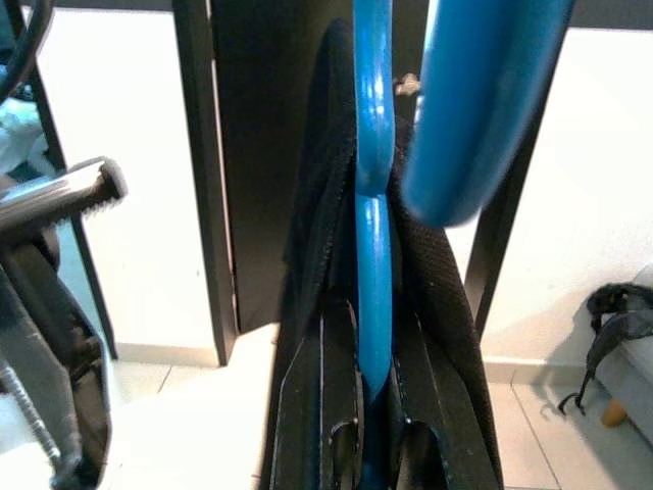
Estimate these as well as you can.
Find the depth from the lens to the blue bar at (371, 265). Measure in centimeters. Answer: 7 centimeters.
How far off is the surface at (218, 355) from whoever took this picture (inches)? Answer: 50 inches.
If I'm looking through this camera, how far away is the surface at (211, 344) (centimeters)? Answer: The surface at (211, 344) sits about 127 centimeters away.
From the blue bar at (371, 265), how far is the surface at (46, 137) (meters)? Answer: About 1.22 meters.
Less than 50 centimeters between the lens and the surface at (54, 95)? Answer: no
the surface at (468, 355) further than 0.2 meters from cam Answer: no
